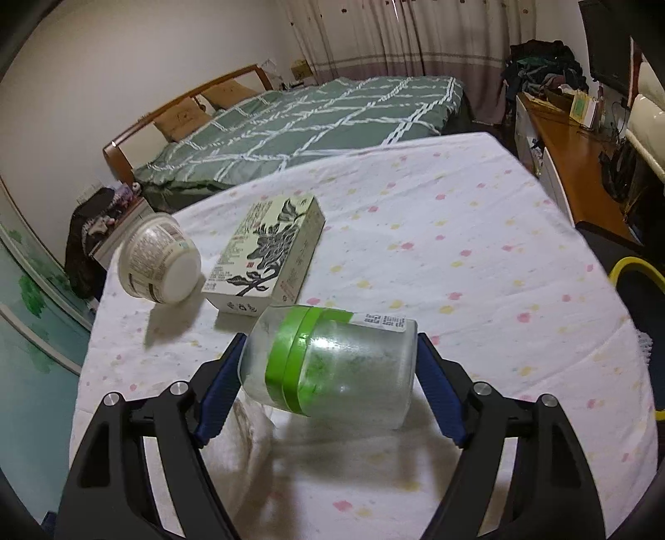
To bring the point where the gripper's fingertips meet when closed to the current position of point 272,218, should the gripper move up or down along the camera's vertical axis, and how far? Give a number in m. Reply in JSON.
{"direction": "up", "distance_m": 0.085}

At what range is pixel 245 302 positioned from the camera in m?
0.179

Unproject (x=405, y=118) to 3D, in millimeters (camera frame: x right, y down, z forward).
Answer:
(282, -571, 797)

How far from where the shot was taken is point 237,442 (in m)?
0.106

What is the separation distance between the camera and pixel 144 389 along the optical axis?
0.555 feet

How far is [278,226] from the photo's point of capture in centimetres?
21.5

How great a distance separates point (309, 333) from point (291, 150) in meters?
0.936

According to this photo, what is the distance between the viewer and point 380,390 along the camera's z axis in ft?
0.280

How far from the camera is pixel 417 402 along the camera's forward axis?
0.126m

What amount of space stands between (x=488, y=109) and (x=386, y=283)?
2.802 metres

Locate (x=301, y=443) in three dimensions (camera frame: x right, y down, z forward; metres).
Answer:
(-0.016, 0.101, 0.126)

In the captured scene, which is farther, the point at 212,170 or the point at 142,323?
the point at 212,170

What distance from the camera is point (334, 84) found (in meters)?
1.650

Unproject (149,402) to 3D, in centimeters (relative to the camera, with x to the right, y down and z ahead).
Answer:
(-6.2, 4.5, 6.4)

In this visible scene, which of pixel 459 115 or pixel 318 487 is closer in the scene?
pixel 318 487

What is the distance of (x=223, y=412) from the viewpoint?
7.8 centimetres

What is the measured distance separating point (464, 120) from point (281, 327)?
1751 mm

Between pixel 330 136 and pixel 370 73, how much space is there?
7.216 feet

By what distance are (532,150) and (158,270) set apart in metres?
1.513

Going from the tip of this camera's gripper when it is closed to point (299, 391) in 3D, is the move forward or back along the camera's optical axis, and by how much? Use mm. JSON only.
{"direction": "back", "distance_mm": 40}

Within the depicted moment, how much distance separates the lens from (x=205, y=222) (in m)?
0.296

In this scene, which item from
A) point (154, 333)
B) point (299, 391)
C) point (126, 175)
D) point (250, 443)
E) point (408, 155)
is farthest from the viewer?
point (126, 175)

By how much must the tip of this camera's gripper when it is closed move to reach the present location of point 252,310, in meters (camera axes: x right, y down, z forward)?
(-0.059, -0.008, 0.055)

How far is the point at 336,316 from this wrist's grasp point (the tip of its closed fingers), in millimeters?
28

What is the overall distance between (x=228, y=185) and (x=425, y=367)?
3.265 ft

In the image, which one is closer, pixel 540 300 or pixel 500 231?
pixel 540 300

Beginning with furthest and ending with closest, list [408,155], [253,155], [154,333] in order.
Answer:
[253,155]
[408,155]
[154,333]
